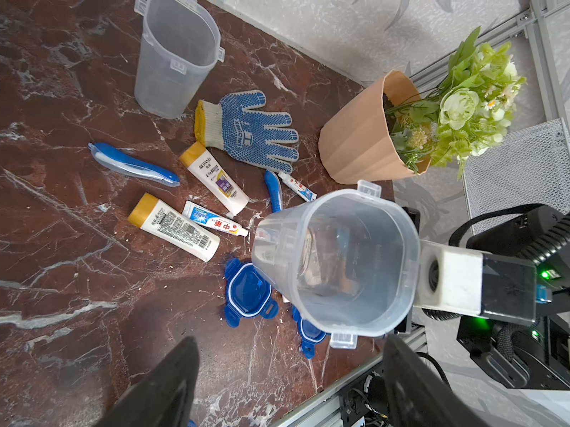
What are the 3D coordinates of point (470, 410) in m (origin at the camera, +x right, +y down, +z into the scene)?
(0.047, 0.047, 0.060)

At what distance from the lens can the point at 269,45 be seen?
1.705ft

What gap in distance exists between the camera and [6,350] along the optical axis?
247 mm

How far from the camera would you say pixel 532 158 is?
0.55 m

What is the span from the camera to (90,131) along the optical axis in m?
0.31

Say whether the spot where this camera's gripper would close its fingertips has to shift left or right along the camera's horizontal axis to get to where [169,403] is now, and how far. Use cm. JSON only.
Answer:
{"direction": "left", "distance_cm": 3.8}

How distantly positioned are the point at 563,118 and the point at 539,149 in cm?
6.8

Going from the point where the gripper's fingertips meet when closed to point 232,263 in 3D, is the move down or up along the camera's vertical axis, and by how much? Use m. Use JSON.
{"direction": "down", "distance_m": 0.026}

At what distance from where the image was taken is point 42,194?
0.28 meters

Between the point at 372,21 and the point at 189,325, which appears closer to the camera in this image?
the point at 189,325

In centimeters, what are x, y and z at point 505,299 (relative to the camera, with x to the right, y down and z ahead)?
(11.1, 4.1, 11.8)

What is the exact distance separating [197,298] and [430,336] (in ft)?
2.37

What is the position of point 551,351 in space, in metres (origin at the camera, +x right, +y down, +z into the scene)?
(0.249, 0.120, 0.218)

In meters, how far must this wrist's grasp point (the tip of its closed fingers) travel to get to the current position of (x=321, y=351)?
0.46

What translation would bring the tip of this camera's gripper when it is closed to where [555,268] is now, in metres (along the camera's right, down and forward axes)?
(0.184, -0.014, 0.065)

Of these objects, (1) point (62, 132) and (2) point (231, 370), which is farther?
(2) point (231, 370)

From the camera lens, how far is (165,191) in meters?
0.36

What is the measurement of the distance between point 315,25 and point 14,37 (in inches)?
20.42

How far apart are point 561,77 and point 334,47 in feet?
1.70

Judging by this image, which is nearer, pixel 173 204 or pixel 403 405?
pixel 403 405

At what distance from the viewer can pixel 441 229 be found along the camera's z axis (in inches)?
28.45

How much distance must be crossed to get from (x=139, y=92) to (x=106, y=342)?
0.30 meters

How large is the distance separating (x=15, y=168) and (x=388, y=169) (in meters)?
0.53

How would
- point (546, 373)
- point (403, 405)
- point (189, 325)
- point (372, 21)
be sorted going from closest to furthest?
point (403, 405) < point (546, 373) < point (189, 325) < point (372, 21)

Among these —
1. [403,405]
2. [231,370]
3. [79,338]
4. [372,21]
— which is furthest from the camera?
[372,21]

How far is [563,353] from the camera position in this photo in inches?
8.65

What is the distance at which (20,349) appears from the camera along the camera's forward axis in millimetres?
252
